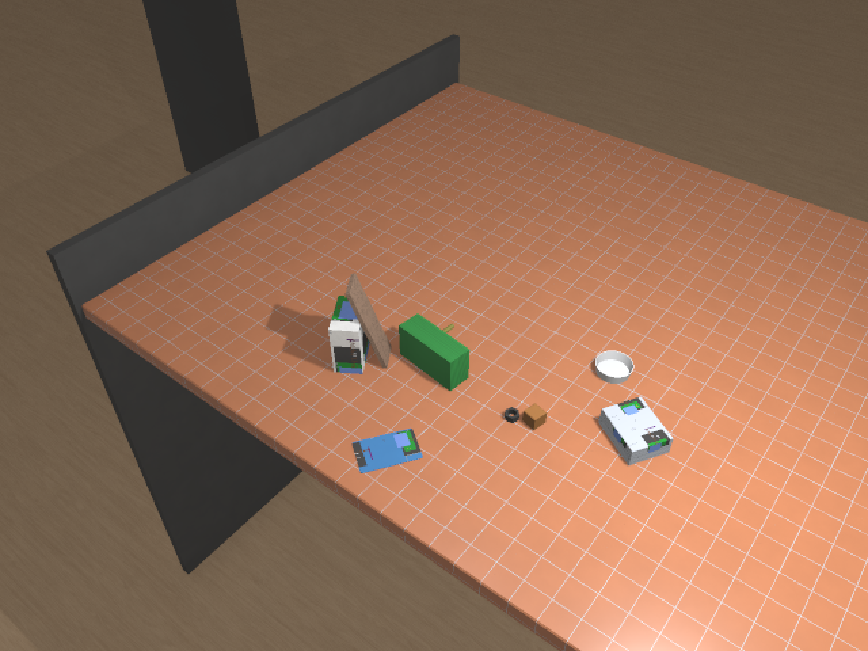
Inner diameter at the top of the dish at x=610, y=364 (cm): 5
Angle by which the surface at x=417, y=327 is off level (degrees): 1
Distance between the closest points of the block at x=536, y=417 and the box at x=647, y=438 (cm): 7
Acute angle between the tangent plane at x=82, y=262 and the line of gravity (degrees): 0
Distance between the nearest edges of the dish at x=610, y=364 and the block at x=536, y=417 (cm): 12
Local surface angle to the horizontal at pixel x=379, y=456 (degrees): 0
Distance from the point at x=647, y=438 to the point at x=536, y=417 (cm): 15
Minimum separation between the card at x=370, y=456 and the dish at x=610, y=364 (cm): 29
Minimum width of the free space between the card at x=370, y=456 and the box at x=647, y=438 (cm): 25
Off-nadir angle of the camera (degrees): 47
